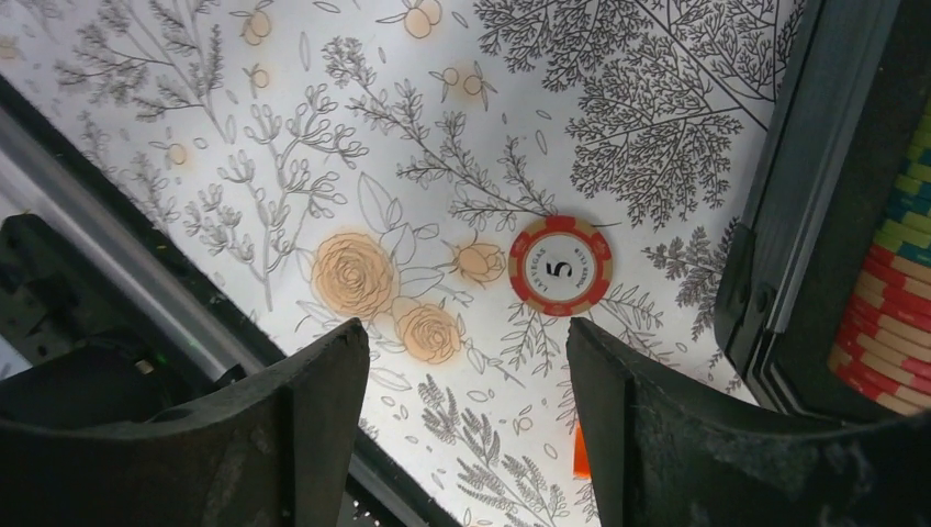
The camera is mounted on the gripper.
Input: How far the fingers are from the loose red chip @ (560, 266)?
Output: around 0.053 m
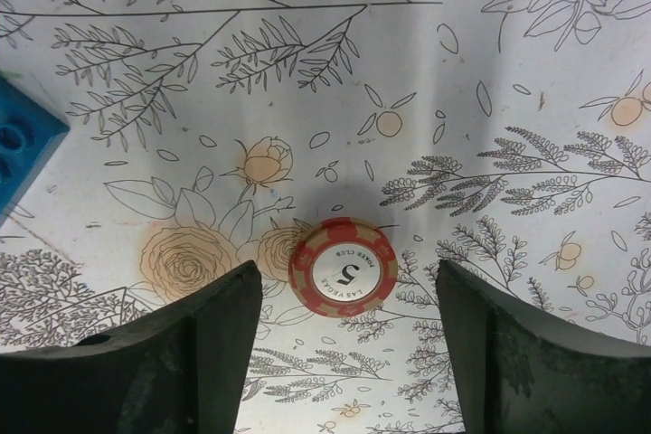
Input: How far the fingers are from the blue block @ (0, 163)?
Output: around 0.121 m
